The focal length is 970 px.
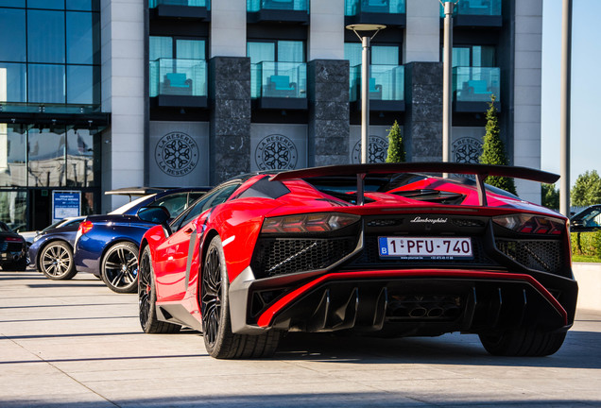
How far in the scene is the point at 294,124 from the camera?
39875 millimetres

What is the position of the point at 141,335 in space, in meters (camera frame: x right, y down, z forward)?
(-1.39, 1.15, 8.49)

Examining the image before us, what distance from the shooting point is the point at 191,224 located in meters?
7.38

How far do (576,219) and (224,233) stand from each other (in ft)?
77.8

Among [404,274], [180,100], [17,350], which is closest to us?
[404,274]

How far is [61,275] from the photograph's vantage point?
62.2 feet

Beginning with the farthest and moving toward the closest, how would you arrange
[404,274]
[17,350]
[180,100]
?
[180,100]
[17,350]
[404,274]

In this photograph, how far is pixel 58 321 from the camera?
9.96 m

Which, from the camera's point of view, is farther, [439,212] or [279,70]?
[279,70]

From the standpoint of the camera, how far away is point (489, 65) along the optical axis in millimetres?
41531

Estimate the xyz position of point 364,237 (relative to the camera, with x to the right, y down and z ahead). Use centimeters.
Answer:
(39, 20, 594)

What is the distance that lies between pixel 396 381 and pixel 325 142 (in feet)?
110

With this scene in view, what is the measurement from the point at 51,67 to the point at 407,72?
1430 cm

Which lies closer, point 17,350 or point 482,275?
point 482,275

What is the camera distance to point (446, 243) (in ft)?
20.0

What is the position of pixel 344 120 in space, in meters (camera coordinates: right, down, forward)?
(1.77, -3.37, 39.16)

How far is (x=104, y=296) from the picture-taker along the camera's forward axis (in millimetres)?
14164

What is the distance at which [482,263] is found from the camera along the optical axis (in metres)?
6.14

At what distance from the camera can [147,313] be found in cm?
855

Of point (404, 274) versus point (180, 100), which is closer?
point (404, 274)

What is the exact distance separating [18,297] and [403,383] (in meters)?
9.62

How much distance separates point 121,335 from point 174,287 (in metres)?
1.13

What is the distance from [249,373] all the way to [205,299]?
3.33 feet
